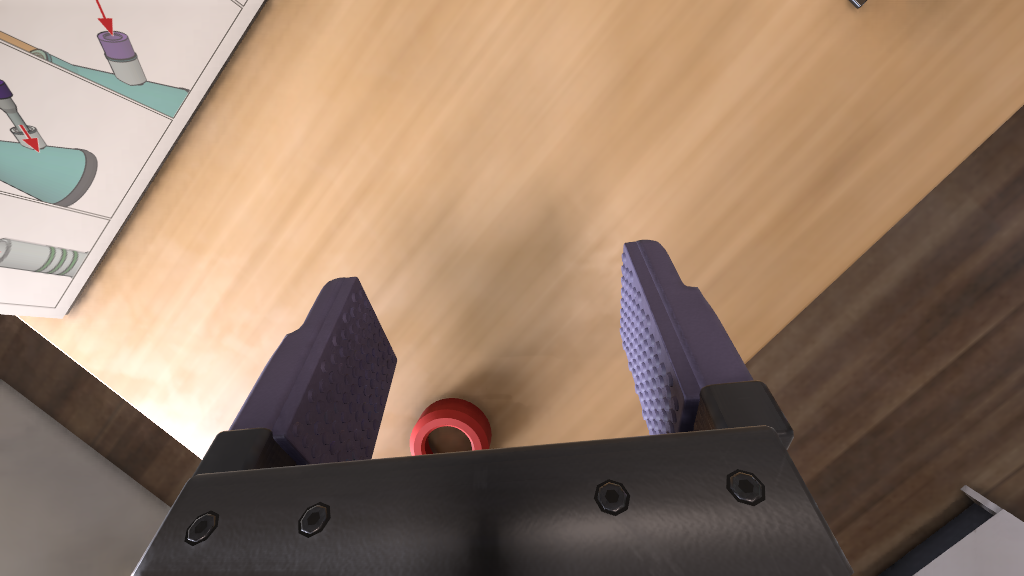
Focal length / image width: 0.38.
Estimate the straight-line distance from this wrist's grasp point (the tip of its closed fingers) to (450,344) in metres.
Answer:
0.161

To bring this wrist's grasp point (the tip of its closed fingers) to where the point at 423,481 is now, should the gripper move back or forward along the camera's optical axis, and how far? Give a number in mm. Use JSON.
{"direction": "back", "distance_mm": 68}

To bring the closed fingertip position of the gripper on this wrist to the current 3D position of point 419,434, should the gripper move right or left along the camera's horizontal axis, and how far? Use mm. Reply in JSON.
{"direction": "left", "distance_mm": 56}

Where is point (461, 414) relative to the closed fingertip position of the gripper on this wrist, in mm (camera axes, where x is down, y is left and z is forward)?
(77, 29, 142)

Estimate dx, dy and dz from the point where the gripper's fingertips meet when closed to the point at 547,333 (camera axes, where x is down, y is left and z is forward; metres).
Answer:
(0.024, -0.028, 0.147)

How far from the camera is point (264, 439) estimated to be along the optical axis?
0.266ft

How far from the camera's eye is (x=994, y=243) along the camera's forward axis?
1.011m

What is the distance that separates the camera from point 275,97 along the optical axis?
0.262 metres

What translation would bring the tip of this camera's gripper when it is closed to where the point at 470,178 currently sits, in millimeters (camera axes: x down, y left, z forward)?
(-75, 22, 132)

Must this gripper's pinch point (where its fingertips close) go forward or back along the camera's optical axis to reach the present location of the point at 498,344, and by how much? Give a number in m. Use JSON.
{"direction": "forward", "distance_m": 0.151}

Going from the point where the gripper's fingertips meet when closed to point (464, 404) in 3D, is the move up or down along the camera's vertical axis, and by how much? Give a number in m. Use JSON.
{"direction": "down", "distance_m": 0.074}

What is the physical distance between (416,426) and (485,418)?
0.047 metres

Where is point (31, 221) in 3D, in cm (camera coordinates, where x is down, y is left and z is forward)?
(-3.9, 28.5, 24.7)

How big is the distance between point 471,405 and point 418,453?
0.046m

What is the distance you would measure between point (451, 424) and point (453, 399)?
0.021 metres

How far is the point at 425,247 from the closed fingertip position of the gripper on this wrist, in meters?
0.155

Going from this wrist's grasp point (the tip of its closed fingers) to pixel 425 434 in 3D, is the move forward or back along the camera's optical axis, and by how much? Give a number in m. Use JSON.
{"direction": "forward", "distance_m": 0.144}

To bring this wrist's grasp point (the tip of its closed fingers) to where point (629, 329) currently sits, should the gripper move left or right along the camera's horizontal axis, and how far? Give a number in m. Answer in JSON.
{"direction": "right", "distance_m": 0.039}

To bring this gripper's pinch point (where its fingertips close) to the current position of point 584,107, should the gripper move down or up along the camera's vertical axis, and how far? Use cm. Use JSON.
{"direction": "up", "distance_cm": 11.5}

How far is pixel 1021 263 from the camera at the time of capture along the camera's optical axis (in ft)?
3.330
